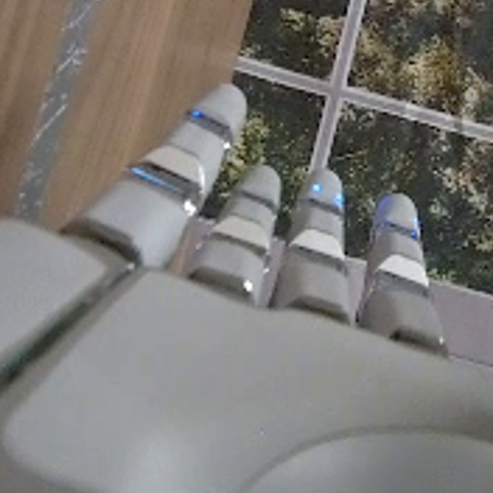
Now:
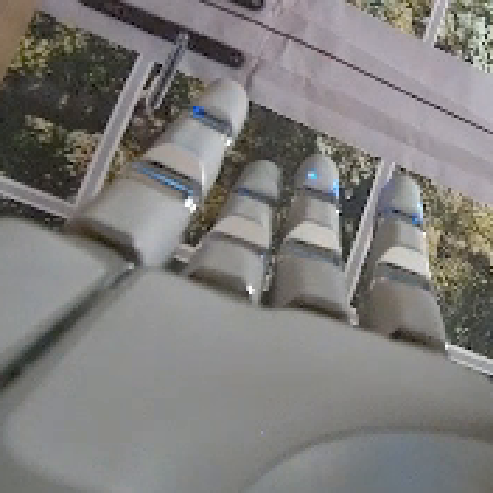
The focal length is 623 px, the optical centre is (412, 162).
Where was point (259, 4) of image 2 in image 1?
out of view
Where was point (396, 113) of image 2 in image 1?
out of view
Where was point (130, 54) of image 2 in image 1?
out of view
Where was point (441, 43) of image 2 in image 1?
out of view
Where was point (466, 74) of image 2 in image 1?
out of view
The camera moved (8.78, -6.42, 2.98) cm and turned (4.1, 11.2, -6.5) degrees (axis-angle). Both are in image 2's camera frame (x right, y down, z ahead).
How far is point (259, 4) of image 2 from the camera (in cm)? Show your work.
Same point in image 1: out of view, so can't triangulate
Depth: about 49.8 cm
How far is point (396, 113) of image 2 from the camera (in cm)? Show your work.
Same point in image 1: out of view, so can't triangulate
Depth: about 52.0 cm
